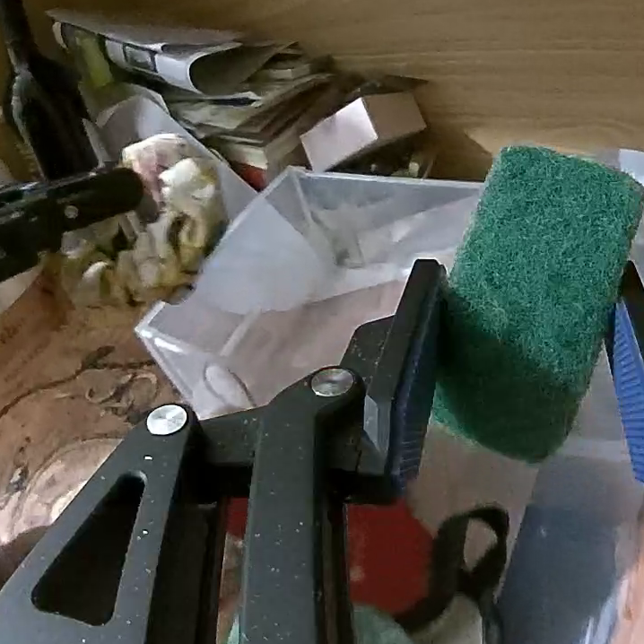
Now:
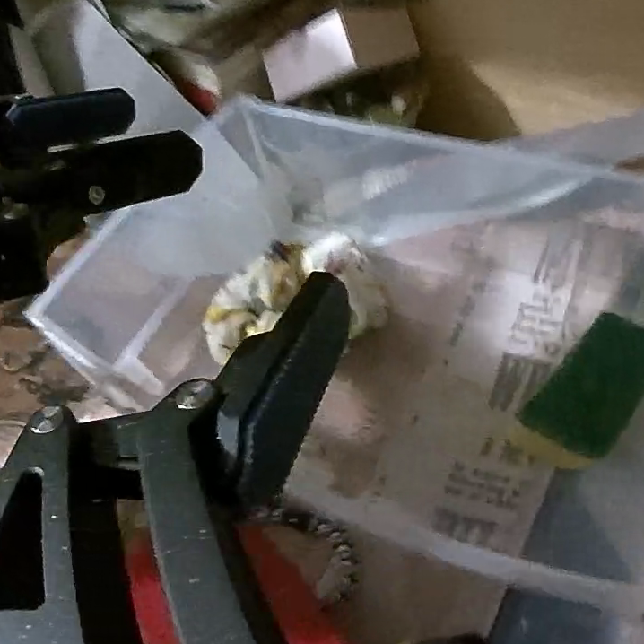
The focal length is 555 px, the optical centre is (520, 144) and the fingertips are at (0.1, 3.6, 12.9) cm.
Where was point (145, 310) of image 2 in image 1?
[221, 340]
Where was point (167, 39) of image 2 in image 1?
[222, 127]
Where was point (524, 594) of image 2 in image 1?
[541, 509]
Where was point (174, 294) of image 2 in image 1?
[243, 327]
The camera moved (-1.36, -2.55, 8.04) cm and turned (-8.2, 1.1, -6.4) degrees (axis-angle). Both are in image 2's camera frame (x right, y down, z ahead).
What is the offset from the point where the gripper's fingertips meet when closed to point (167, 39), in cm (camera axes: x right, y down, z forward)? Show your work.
Same point in image 1: (222, 127)
Lens distortion: too large to triangulate
Estimated depth ≈ 26.7 cm
Right of the camera ≈ -20.3 cm
Down from the camera ≈ -6.0 cm
Offset = (right, down, depth) − fingertips = (-20.3, -6.0, 26.7) − (0.1, 3.6, 12.9) = (-20.4, -9.6, 13.8) cm
Is that point where the fingertips would close? no
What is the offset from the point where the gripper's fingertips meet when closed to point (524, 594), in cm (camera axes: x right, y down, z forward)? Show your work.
Same point in image 1: (541, 509)
Lens distortion: too large to triangulate
Estimated depth ≈ 14.5 cm
Right of the camera ≈ 0.1 cm
Down from the camera ≈ 15.6 cm
Offset = (right, down, depth) − fingertips = (0.1, 15.6, 14.5) − (0.1, 3.6, 12.9) = (0.0, 12.0, 1.6) cm
Is that point where the fingertips would close? no
